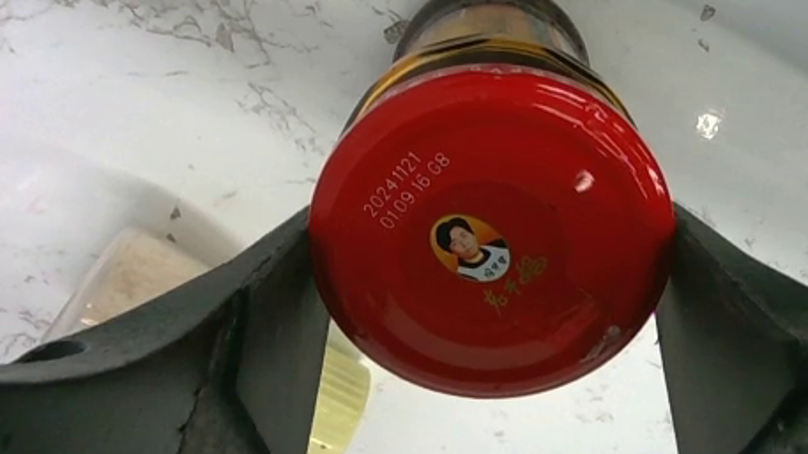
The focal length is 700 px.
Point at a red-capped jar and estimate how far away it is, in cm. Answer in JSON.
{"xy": [490, 223], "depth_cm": 12.1}
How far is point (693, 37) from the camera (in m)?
0.25
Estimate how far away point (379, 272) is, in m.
0.12
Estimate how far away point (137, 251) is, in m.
0.24
